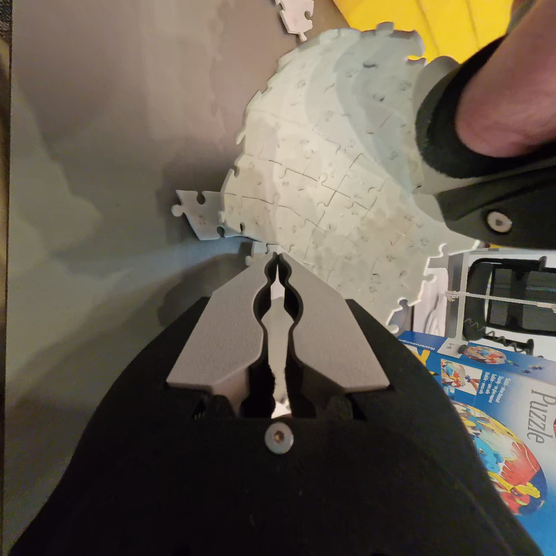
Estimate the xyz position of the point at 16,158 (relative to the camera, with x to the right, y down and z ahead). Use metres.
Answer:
(-0.094, -0.043, 0.084)

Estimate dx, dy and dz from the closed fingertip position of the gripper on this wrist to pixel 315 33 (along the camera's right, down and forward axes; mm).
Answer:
(28, -172, 26)

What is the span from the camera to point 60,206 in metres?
0.093

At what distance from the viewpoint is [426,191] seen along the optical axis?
0.332 ft

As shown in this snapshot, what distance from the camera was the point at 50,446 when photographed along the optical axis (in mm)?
95

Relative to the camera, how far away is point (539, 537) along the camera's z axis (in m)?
0.229

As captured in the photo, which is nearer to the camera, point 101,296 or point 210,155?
point 101,296

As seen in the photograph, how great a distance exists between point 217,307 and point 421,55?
0.125 m

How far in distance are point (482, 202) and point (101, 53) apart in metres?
0.155

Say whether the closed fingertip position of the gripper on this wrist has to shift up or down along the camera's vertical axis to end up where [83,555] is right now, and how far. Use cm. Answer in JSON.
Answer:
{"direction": "down", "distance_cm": 5.8}

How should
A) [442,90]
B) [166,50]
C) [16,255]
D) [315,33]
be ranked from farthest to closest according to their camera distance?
1. [315,33]
2. [166,50]
3. [16,255]
4. [442,90]

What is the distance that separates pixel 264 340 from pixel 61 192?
0.325 ft

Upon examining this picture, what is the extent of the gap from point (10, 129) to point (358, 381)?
0.144 metres

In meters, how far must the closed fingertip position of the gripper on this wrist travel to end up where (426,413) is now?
0.112

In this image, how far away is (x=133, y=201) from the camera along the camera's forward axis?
10.8cm

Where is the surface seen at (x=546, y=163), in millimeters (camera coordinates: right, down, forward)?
(63, -27, 55)

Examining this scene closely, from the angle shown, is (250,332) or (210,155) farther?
(210,155)

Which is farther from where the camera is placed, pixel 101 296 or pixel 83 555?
pixel 101 296

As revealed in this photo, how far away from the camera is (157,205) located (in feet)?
0.378

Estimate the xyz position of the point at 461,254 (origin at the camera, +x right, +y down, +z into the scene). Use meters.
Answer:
(0.410, -0.051, 0.522)

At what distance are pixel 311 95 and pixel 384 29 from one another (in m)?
0.033

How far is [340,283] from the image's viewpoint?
0.542ft

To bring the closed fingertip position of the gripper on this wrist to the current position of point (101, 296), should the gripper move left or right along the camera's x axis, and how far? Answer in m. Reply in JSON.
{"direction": "left", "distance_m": 0.079}

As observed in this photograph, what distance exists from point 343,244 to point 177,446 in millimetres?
144

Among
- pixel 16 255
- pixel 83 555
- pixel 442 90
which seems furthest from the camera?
pixel 16 255

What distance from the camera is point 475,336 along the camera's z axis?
1.476 metres

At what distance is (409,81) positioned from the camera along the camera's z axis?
9.8cm
